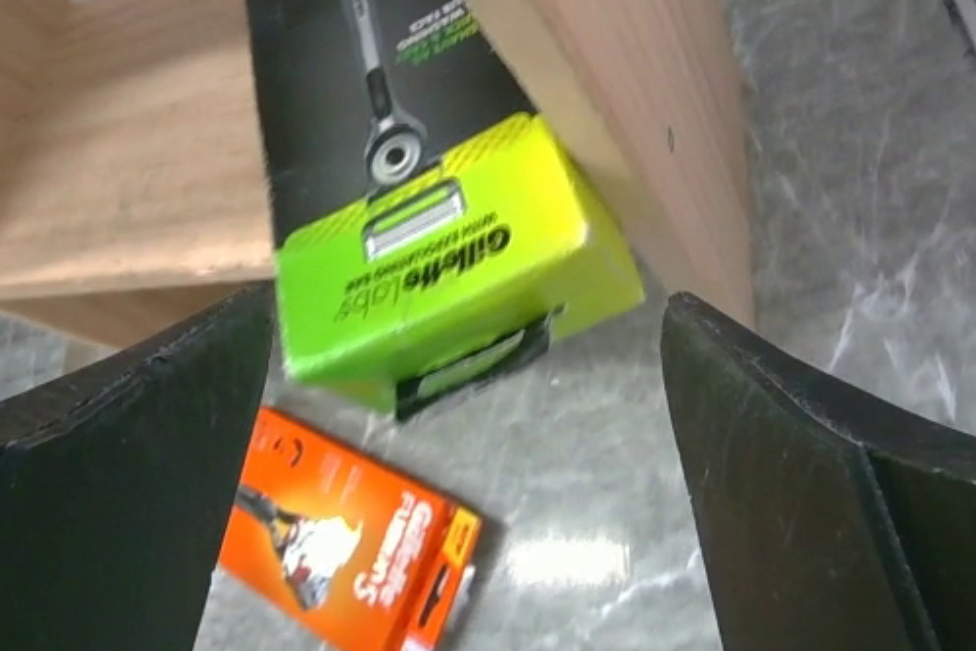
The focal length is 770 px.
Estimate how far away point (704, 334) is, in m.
0.121
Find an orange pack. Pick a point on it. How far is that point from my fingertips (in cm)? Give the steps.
Where the fingertips would meet: at (459, 309), depth ≈ 14.9 cm
Orange pack: at (357, 550), depth ≈ 45.7 cm
Ahead = object depth - fingertip depth = 45.7 - 14.9 = 30.8 cm
Right of the fingertips ≈ -7.2 cm
Down from the fingertips ≈ 18.2 cm
Distance = √(ahead² + right² + down²) = √(30.8² + (-7.2)² + 18.2²) = 36.5 cm
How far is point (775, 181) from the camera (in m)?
0.465
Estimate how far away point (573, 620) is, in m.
0.411
